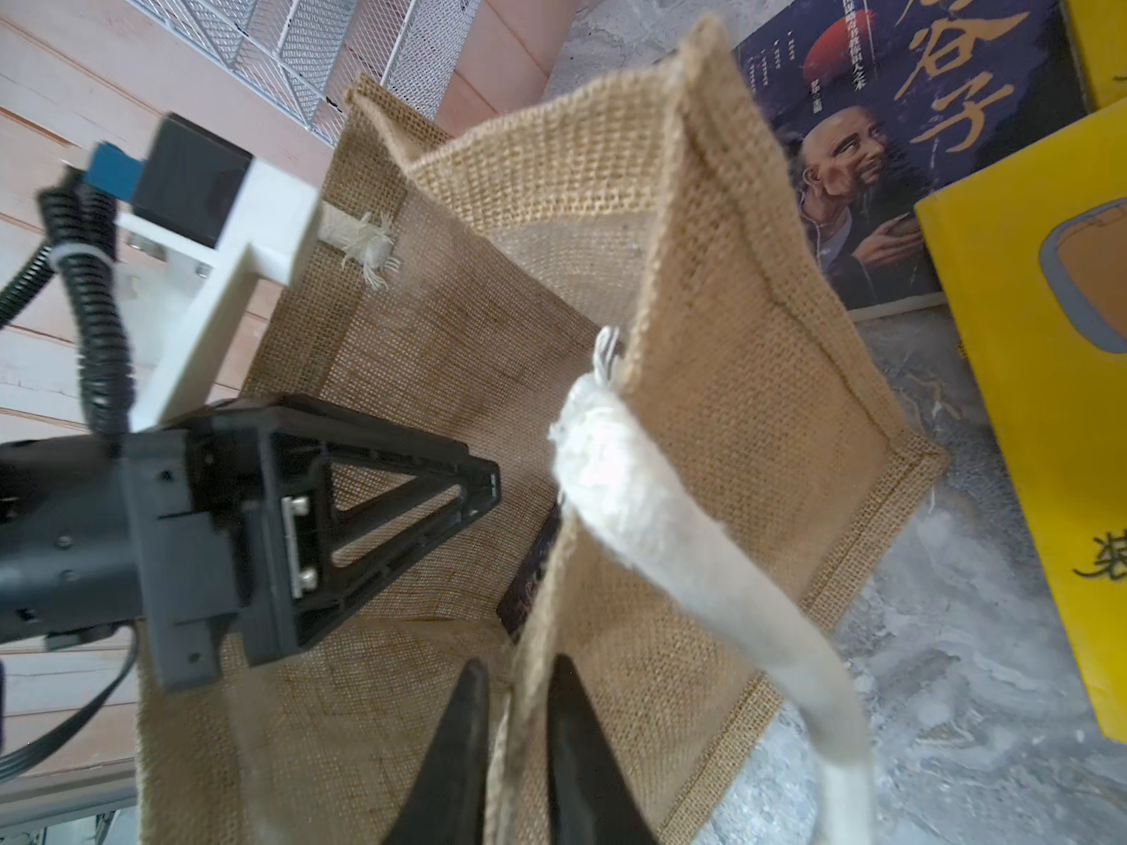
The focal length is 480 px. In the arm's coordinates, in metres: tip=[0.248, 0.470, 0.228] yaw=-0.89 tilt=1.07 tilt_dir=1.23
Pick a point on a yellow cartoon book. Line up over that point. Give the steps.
Yellow cartoon book: at (1079, 238)
Going straight down, the gripper lands at: (818, 652)
Offset right in the image ~ 0.128 m
Offset up in the image ~ 0.144 m
Image right, in the arm's axes = (cos(yaw), sin(yaw)) = (cos(-0.89), sin(-0.89)) = (0.629, -0.777)
Image up, in the arm's axes = (-sin(yaw), cos(yaw)) = (0.777, 0.629)
Move = offset right * image right + offset up * image up = 0.128 * (0.629, -0.777) + 0.144 * (0.777, 0.629) = (0.192, -0.009) m
Goal = tip + move = (0.248, 0.470) + (0.192, -0.009) = (0.440, 0.461) m
Length of the move = sqrt(0.192**2 + (-0.009)**2) = 0.192 m
Lined up before moving (within 0.02 m)? 0.192 >= 0.02, so no
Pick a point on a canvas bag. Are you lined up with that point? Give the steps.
Canvas bag: at (607, 206)
Going straight down, the gripper lands at: (818, 652)
Offset right in the image ~ 0.036 m (measured in the arm's xy plane; from this camera angle, the point appears left of the landing spot)
Offset up in the image ~ 0.080 m
Image right, in the arm's axes = (cos(yaw), sin(yaw)) = (cos(-0.89), sin(-0.89)) = (0.629, -0.777)
Image up, in the arm's axes = (-sin(yaw), cos(yaw)) = (0.777, 0.629)
Move = offset right * image right + offset up * image up = 0.036 * (0.629, -0.777) + 0.080 * (0.777, 0.629) = (0.085, 0.022) m
Goal = tip + move = (0.248, 0.470) + (0.085, 0.022) = (0.333, 0.492) m
Length of the move = sqrt(0.085**2 + 0.022**2) = 0.088 m
Lined up (within 0.02 m)? 0.088 >= 0.02, so no
